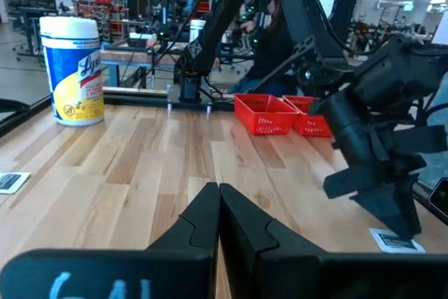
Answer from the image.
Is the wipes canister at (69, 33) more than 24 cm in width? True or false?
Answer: False.
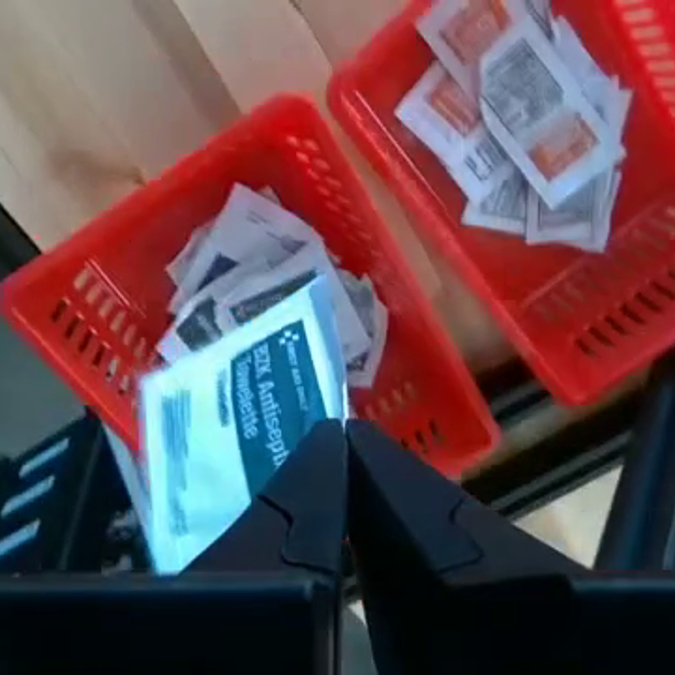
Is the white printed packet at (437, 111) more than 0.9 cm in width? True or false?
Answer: True.
